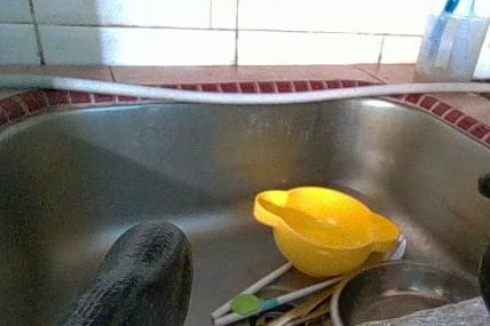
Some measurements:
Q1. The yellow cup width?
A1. 0.122 m

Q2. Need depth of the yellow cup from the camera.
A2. 0.467 m

